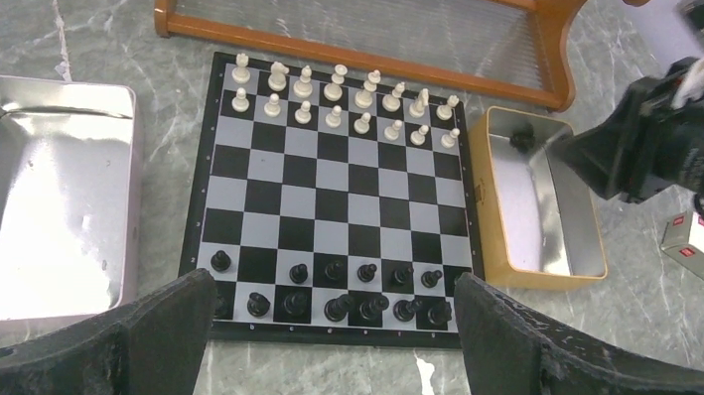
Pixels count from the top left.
Of the black pawn near <220, 262> and the board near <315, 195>, the fingertips are closer to the black pawn.
For the fingers to line up with the shiny metal tray near <34, 227>, the hand should shift 24.8 cm left.
The shiny metal tray near <34, 227> is at a depth of 33.9 cm.
